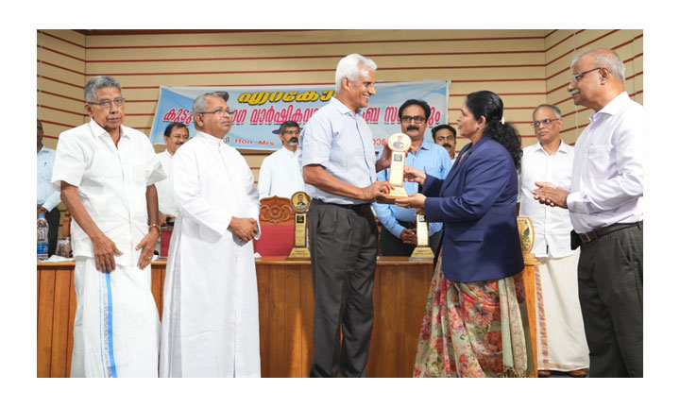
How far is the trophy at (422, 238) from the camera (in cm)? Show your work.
Edge pixels: (420, 212), (414, 259)
Physical size ≈ 29.4 cm
Size in the image = √((420 − 414)² + (259 − 212)²) = 47 px
Focal length ≈ 560 px
Distance from the camera = focal length × physical size / size in the image = 560 × 29.4 / 47 = 350.3 cm
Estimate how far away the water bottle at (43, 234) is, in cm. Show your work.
Edge pixels: (42, 213), (42, 260)
Physical size ≈ 33.3 cm
Size in the image = 260 − 213 = 47 px
Distance from the camera = focal length × physical size / size in the image = 560 × 33.3 / 47 = 396.8 cm
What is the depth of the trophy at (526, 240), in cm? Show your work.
Edge pixels: (524, 216), (530, 264)
Physical size ≈ 27.1 cm
Size in the image = √((530 − 524)² + (264 − 216)²) = 48 px
Distance from the camera = focal length × physical size / size in the image = 560 × 27.1 / 48 = 316.2 cm
